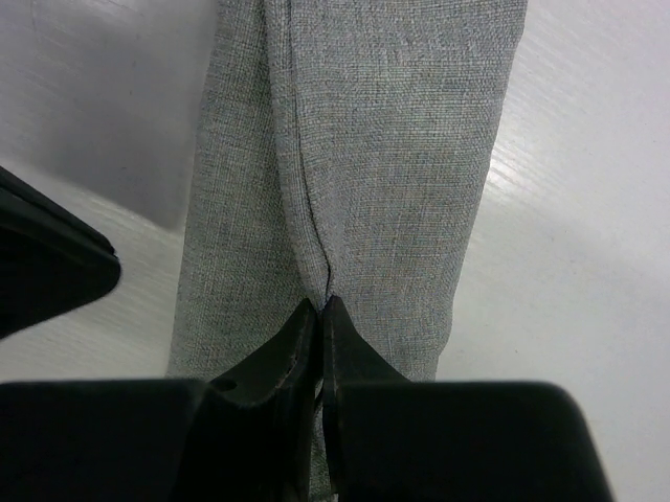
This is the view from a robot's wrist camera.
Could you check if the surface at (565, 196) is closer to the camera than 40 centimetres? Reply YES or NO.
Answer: YES
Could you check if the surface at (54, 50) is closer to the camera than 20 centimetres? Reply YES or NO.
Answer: YES
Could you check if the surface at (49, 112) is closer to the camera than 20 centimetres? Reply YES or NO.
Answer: YES
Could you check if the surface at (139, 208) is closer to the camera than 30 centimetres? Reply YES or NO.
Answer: YES
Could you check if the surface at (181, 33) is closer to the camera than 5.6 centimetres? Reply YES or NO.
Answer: NO
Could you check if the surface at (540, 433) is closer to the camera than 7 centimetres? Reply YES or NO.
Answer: YES
